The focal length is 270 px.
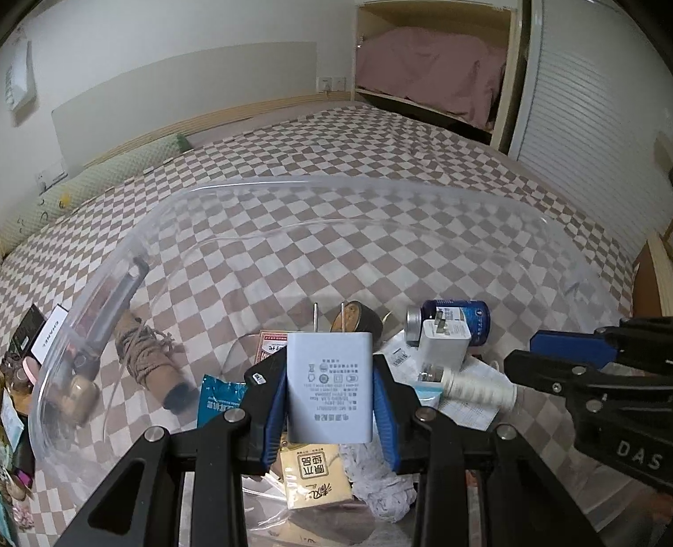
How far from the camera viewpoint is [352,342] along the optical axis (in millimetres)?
105

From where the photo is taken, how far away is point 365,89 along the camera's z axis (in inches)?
45.41

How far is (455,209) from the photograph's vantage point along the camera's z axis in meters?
0.22

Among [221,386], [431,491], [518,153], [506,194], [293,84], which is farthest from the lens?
[293,84]

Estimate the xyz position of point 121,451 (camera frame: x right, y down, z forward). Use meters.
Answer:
(-0.261, 0.209, 0.198)

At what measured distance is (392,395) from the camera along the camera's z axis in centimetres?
8.7

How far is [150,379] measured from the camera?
243 millimetres

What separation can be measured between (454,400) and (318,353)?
0.566 ft

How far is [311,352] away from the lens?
103 mm

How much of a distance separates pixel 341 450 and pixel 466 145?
0.98 metres

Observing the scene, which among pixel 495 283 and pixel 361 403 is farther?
pixel 495 283

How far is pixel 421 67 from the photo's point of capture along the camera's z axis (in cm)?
85.5

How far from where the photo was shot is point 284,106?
1079 mm

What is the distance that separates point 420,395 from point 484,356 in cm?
16.3

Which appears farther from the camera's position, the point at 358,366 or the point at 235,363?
the point at 235,363

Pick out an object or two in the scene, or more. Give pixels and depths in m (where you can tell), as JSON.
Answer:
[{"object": "clear rounded plastic container", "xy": [259, 185]}, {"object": "checked brown-and-white bedspread", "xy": [352, 140], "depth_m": 0.820}, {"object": "smooth pale-grey rectangular plug adapter", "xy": [329, 387], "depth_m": 0.099}]

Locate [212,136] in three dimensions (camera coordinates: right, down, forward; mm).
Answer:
(-485, -554, 908)

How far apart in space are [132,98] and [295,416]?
116.5 cm
